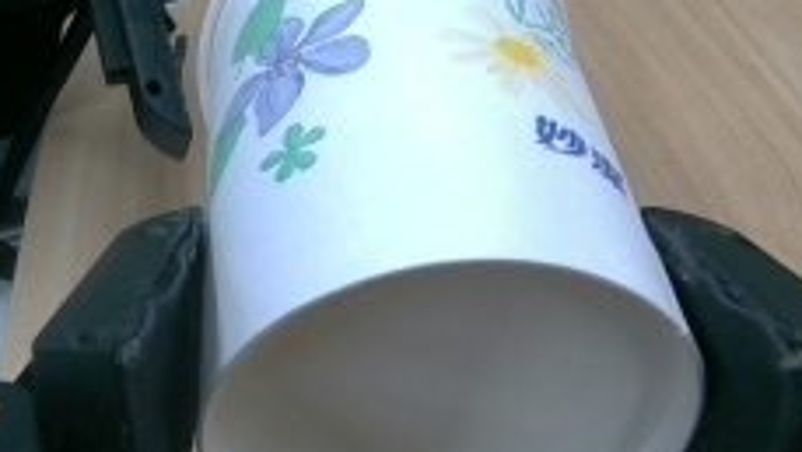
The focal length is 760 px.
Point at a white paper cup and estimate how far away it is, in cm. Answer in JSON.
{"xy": [457, 362], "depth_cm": 7.5}
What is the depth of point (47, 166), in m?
0.385
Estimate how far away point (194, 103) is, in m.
0.397
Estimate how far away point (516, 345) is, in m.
0.074
